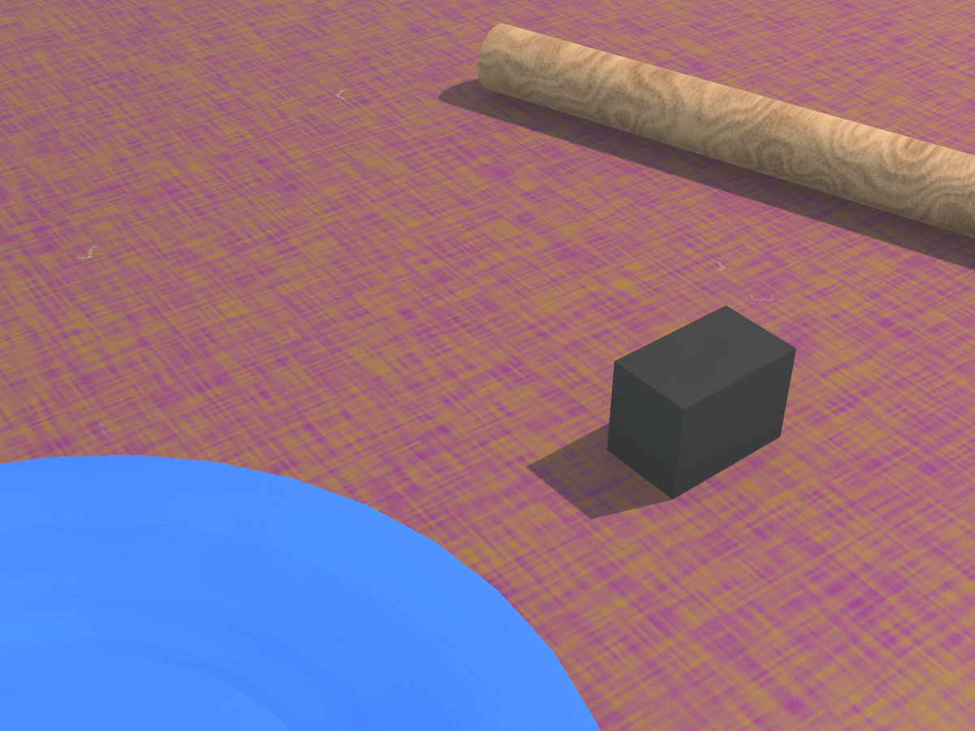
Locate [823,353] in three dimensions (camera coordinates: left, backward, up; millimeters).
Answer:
(-95, -396, 3)

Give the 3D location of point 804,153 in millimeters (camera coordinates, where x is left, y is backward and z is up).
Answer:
(-103, -455, 69)

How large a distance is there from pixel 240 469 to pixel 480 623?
73mm

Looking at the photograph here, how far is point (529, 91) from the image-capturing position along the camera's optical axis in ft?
1.658

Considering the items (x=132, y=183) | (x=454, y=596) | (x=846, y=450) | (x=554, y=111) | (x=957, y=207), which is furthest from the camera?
(x=554, y=111)

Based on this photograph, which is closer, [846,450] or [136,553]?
[136,553]

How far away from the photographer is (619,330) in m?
0.404

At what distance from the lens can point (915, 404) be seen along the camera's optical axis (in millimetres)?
378

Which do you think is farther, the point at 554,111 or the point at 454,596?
the point at 554,111

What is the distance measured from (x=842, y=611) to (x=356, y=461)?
0.125m

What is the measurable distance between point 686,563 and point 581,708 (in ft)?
0.221

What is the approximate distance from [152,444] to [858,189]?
0.780 ft

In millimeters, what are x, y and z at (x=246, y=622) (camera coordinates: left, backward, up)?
(52, -301, -55)

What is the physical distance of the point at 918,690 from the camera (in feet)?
0.982

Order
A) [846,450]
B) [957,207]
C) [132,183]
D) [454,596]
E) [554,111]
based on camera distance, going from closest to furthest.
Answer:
1. [454,596]
2. [846,450]
3. [957,207]
4. [132,183]
5. [554,111]

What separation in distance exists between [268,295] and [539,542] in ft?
0.425

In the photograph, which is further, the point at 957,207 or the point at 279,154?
the point at 279,154

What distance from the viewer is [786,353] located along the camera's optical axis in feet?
1.140

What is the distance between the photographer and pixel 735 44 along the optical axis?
56.4cm

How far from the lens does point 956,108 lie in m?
0.521

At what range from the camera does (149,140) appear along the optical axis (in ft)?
1.615

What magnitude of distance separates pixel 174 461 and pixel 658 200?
0.668 ft

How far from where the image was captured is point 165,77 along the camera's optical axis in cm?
53.3
